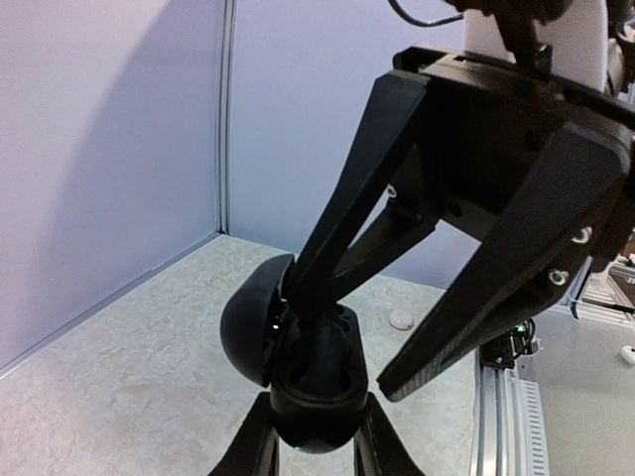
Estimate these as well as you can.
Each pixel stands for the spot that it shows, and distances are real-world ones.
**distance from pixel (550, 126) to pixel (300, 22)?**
~831 mm

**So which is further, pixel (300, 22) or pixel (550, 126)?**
pixel (300, 22)

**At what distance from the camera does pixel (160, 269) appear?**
~752 mm

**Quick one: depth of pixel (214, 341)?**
~550 mm

